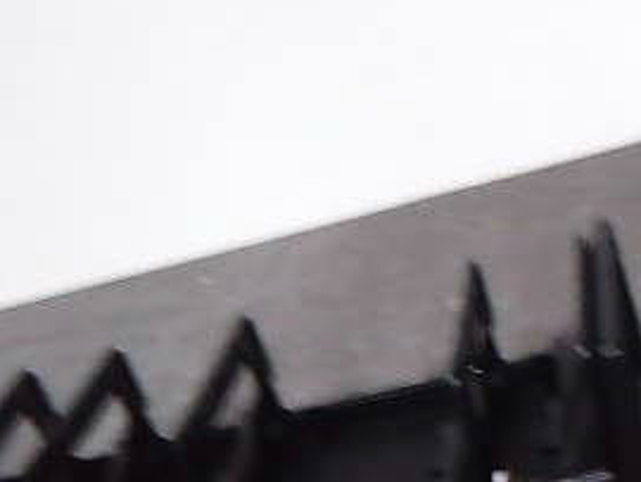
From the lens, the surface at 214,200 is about 836 millimetres away.
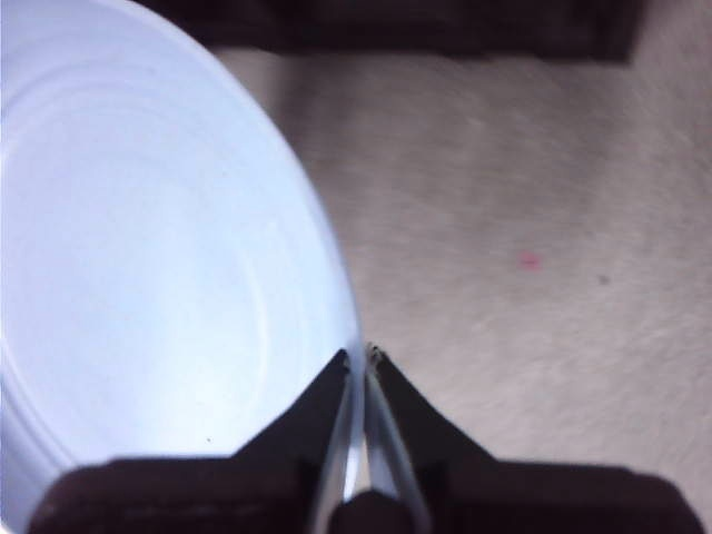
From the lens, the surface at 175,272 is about 175 millimetres away.
